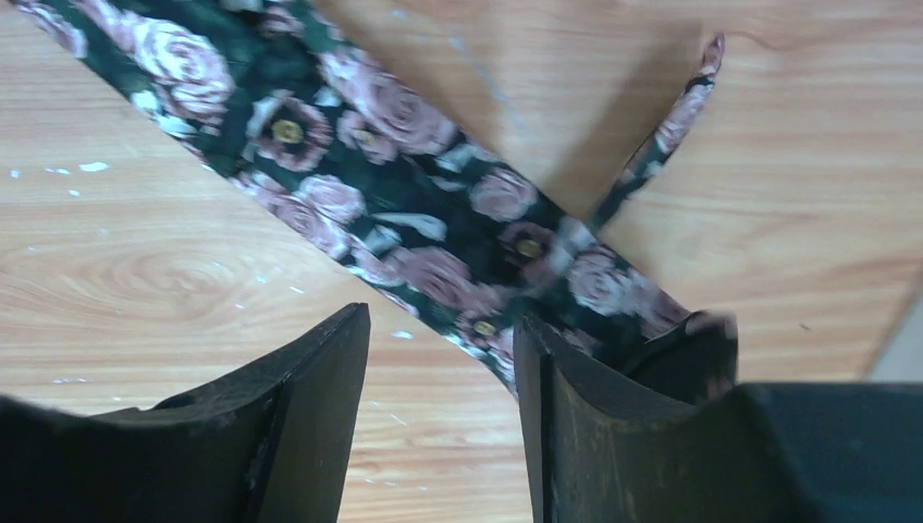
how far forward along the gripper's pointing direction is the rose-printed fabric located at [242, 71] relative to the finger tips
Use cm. roughly 4.6 cm
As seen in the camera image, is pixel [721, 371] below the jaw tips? yes
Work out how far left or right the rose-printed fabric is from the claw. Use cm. 5.7 cm to the left
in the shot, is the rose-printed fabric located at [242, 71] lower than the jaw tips no
